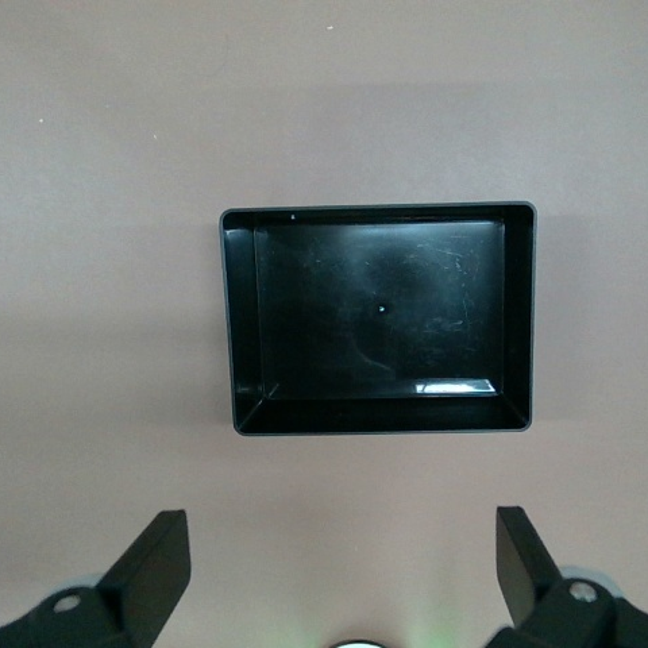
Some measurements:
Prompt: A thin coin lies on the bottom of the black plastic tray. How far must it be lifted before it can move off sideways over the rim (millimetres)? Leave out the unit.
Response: 83

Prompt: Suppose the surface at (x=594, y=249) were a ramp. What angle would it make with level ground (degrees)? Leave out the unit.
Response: 0

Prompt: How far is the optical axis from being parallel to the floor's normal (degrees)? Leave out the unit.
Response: 11

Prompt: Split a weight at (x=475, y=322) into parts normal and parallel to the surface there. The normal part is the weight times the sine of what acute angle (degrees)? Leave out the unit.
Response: 90

